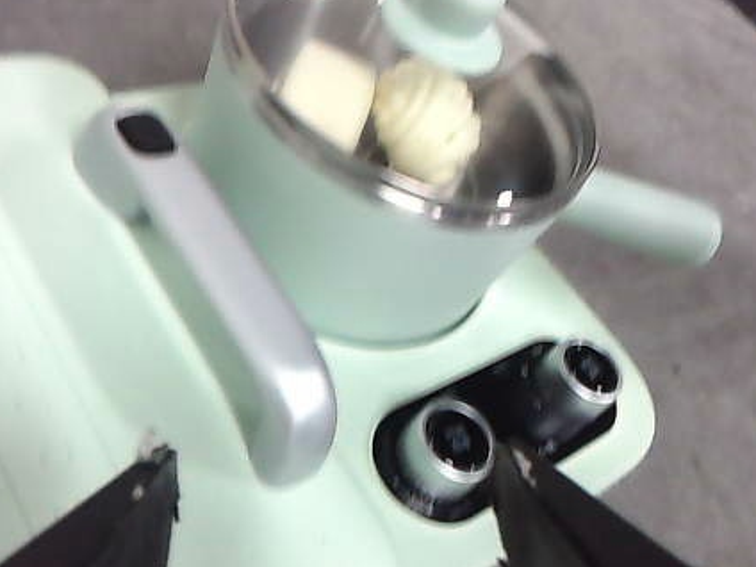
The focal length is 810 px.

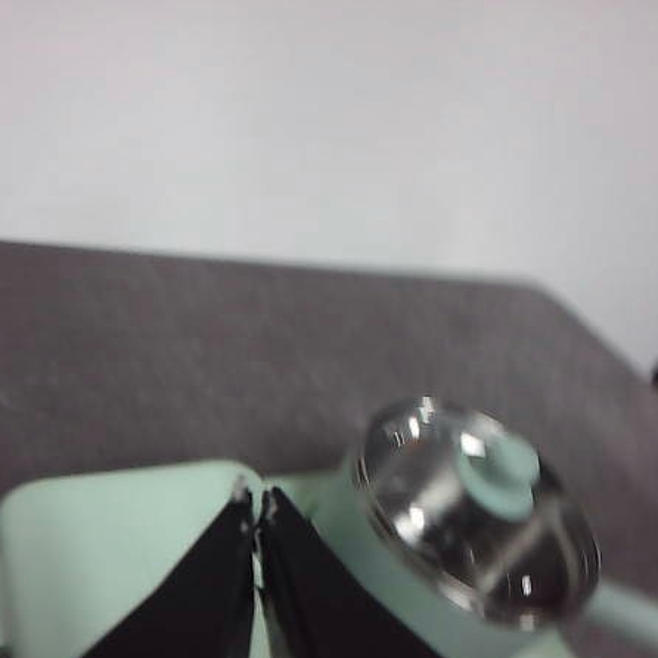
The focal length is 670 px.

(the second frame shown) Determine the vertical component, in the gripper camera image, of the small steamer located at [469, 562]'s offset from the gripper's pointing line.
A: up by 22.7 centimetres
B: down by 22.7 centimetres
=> B
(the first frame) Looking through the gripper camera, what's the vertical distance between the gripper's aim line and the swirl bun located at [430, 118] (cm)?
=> up by 1.6 centimetres
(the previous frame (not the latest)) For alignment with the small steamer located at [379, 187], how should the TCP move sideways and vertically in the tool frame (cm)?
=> right by 1.2 centimetres, up by 0.5 centimetres
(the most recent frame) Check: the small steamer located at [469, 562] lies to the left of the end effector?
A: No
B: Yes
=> A
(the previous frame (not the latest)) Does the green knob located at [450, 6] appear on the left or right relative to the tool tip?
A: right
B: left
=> A
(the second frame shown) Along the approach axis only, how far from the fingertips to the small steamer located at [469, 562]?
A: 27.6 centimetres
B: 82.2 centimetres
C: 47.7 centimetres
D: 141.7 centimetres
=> A
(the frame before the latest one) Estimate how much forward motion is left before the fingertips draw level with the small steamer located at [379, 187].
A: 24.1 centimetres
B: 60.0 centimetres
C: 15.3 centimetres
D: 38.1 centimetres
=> C
